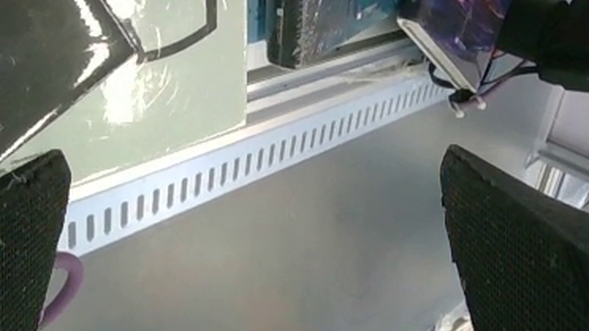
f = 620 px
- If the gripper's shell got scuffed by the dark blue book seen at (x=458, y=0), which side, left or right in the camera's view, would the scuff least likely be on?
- left
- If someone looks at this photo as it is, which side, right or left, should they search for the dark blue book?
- right
